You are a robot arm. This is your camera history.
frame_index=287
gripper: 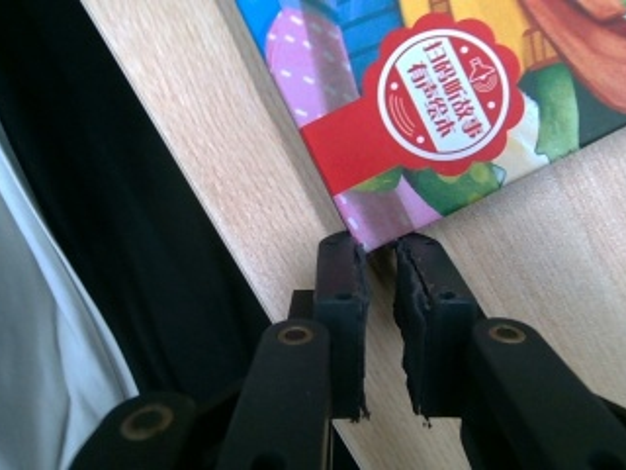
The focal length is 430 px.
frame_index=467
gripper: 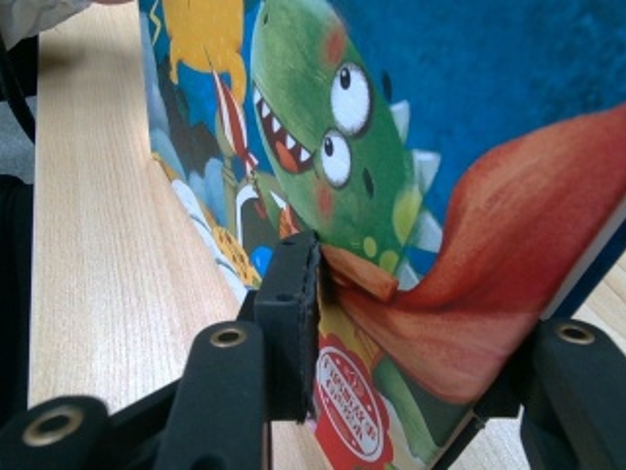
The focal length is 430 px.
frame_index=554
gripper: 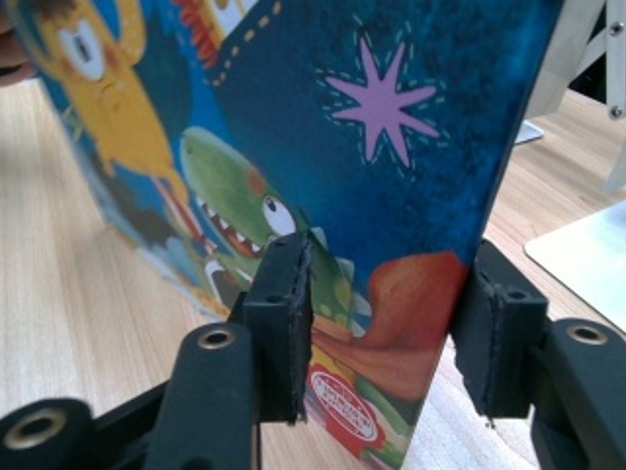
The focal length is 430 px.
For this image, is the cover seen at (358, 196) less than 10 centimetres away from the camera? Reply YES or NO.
YES.
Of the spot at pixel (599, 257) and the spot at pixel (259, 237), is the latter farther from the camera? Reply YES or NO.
NO.
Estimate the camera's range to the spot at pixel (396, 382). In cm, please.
Around 10.9 centimetres.
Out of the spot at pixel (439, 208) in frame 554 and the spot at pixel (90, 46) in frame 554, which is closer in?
The spot at pixel (439, 208) in frame 554.
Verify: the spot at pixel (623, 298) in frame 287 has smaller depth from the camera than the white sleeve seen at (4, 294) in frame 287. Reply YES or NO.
YES.
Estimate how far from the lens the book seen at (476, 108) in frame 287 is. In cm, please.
Roughly 8.3 centimetres.
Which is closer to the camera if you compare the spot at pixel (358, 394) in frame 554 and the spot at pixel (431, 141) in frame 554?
I'd say the spot at pixel (431, 141) in frame 554.
